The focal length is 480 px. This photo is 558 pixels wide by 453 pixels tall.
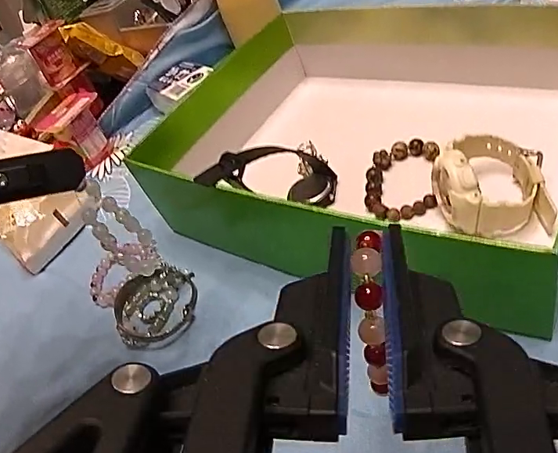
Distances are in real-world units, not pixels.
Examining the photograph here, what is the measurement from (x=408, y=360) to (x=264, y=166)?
1.009 ft

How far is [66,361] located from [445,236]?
0.892ft

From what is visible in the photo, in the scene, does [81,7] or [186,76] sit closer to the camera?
[186,76]

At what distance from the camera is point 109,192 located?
43.7cm

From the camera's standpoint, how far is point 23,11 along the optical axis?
61.2 cm

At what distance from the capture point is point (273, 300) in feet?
0.94

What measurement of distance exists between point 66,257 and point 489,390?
0.39 meters

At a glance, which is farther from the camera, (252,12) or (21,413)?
(252,12)

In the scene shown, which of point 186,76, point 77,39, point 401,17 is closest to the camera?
point 401,17

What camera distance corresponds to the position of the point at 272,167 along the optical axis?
374 mm

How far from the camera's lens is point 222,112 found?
38.0 cm

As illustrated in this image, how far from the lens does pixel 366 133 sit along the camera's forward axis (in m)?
0.36

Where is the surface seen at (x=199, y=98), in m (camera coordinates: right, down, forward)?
(-0.063, -0.095, 0.359)

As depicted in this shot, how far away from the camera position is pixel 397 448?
201 mm

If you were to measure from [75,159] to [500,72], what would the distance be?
298 mm

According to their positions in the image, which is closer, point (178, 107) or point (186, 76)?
point (178, 107)

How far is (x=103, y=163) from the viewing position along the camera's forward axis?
47.3cm

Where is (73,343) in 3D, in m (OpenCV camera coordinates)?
(-0.151, 0.090, 0.324)

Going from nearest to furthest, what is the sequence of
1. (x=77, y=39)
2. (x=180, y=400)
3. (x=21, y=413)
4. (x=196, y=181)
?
(x=180, y=400) → (x=196, y=181) → (x=21, y=413) → (x=77, y=39)

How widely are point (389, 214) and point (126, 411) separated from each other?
9.44 inches

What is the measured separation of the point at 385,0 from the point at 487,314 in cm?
42.8

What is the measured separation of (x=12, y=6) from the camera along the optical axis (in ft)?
10.26

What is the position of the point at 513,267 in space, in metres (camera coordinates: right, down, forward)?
(0.089, 0.019, 0.171)
